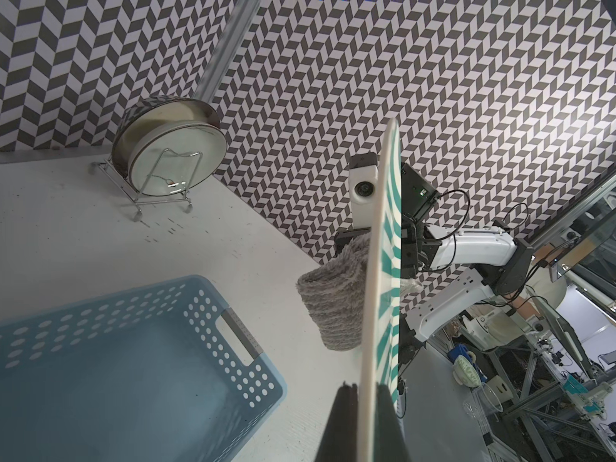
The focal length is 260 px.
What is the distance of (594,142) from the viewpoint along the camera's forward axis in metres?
0.547

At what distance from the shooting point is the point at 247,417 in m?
0.368

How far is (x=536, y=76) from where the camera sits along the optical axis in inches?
21.26

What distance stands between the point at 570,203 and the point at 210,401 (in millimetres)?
897

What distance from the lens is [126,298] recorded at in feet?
1.094

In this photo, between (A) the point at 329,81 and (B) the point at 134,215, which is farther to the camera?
(A) the point at 329,81

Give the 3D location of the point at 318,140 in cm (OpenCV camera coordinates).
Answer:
(3.5, -22.3, 70.1)

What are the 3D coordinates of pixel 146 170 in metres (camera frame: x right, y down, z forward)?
(-0.266, -0.092, 0.475)

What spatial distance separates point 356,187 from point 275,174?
50.9 cm

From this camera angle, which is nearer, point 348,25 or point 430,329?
point 430,329

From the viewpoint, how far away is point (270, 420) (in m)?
0.390

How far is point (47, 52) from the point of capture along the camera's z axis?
16.41 inches

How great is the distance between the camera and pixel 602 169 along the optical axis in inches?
21.98

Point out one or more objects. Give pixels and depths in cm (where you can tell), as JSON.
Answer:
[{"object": "light blue perforated basket", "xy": [112, 360], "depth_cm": 34.2}, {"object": "plate", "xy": [378, 280], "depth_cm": 7.7}, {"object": "grey fluffy cloth", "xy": [332, 303]}]

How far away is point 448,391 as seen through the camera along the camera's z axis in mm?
716

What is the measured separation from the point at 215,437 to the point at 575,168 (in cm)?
90.7

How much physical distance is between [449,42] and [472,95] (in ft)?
0.396
